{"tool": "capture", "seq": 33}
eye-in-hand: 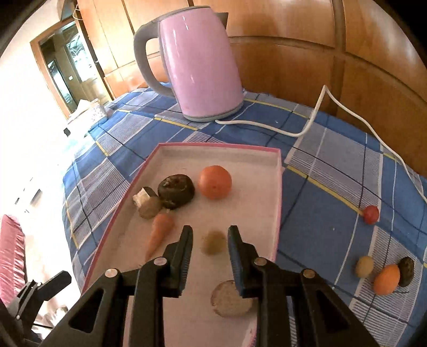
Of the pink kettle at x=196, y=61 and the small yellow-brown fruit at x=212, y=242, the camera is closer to the small yellow-brown fruit.
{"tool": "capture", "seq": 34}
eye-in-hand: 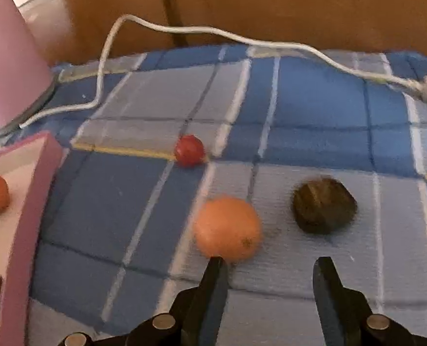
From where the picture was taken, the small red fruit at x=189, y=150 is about 10 in away.
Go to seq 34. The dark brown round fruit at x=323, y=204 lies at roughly 7 in from the camera.
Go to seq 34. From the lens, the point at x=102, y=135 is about 12 in away.
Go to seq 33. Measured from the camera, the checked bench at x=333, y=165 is 8 in away.
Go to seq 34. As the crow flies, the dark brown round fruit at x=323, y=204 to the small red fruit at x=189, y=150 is 5 in.
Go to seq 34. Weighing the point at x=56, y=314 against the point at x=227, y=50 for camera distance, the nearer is the point at x=56, y=314.
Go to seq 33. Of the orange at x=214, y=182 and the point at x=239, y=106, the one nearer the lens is the orange at x=214, y=182.
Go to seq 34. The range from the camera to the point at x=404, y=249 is 6 in.
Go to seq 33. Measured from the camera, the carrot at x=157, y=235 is 7 in away.
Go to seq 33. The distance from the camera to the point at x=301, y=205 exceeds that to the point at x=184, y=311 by 2 in.
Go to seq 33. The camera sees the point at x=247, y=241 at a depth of 6 in.
